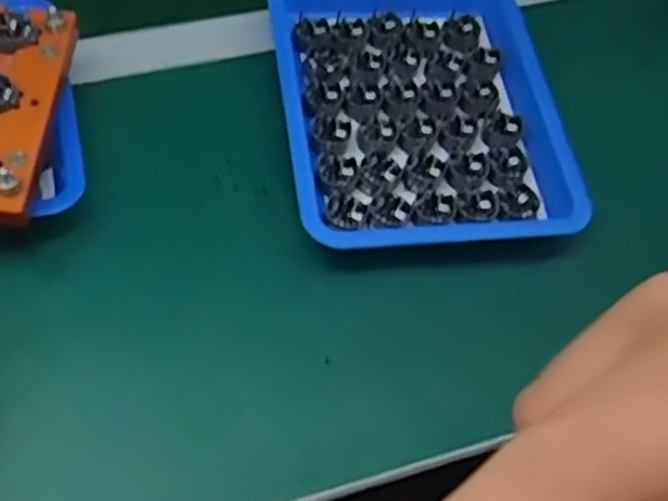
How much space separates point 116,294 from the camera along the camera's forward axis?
0.454 meters

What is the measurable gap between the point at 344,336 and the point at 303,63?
185 millimetres

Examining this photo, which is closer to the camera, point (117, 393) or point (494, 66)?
point (117, 393)

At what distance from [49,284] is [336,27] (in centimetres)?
25.8

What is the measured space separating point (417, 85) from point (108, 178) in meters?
0.214

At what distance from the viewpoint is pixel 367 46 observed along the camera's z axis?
0.538 metres

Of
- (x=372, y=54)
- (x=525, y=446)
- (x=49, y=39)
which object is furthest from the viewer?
(x=372, y=54)

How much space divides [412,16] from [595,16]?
24.5 centimetres

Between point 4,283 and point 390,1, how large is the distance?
1.055 feet

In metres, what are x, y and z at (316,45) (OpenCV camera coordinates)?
(-0.012, -0.139, 0.528)

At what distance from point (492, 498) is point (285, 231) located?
0.359 metres

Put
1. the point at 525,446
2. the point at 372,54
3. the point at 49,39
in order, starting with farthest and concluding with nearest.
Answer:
the point at 372,54 → the point at 49,39 → the point at 525,446

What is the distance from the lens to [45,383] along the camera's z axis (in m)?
0.448

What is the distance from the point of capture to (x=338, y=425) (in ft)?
1.534

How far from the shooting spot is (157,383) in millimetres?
458

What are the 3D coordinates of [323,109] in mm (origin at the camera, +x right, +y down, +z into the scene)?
(-8, -91, 501)

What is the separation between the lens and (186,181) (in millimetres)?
475

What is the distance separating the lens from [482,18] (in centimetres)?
56.3

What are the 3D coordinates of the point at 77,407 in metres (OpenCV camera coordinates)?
(-0.154, 0.094, 0.451)

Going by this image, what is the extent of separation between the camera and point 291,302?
1.527 feet

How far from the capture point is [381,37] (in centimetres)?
54.3

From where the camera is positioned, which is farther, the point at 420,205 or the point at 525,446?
the point at 420,205

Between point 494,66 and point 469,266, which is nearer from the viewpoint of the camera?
point 469,266
